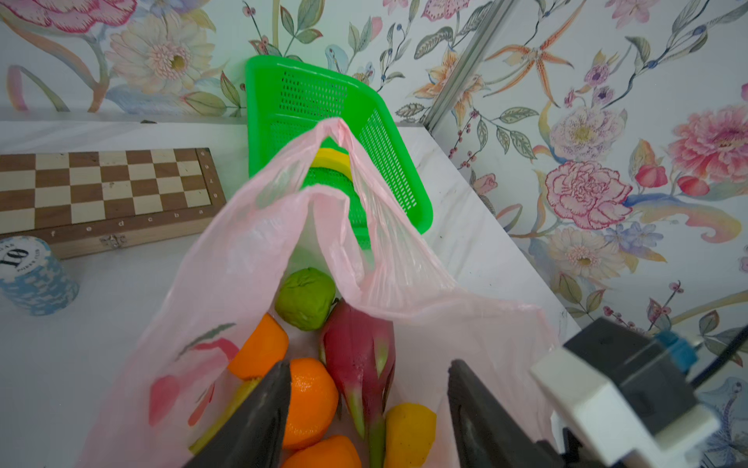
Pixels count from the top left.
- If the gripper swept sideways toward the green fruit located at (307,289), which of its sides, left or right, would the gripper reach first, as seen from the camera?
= right
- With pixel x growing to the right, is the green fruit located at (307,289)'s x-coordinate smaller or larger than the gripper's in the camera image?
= smaller
